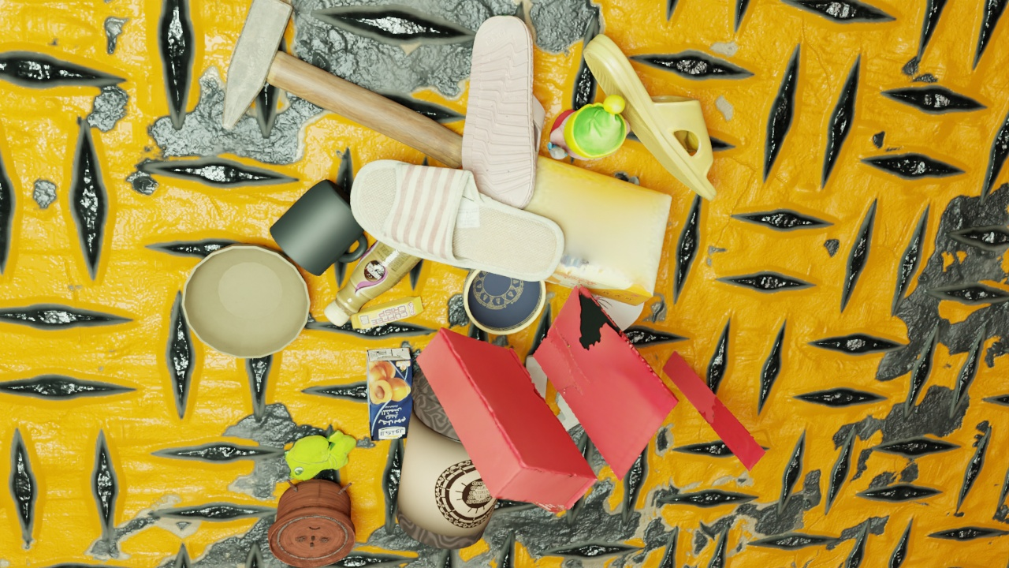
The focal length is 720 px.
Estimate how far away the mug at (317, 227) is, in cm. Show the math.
Edge pixels: (273, 239), (348, 200)
Real size across the view ≈ 10.7 cm
Size in pixels = √((348 - 273)² + (239 - 200)²) = 85 px
Depth = focal length × real size / size in pixels = 720 × 10.7 / 85 = 90.6 cm
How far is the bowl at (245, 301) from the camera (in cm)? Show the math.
Edge pixels: (181, 302), (309, 302)
Real size across the view ≈ 16.4 cm
Size in pixels = 309 - 181 = 128 px
Depth = focal length × real size / size in pixels = 720 × 16.4 / 128 = 92.2 cm
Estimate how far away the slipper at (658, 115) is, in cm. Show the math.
Edge pixels: (584, 48), (716, 194)
Real size across the view ≈ 25.6 cm
Size in pixels = √((716 - 584)² + (194 - 48)²) = 197 px
Depth = focal length × real size / size in pixels = 720 × 25.6 / 197 = 93.6 cm
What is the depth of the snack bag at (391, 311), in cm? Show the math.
Edge pixels: (351, 322), (422, 303)
Real size across the view ≈ 10.1 cm
Size in pixels = √((422 - 351)² + (322 - 303)²) = 73 px
Depth = focal length × real size / size in pixels = 720 × 10.1 / 73 = 99.6 cm
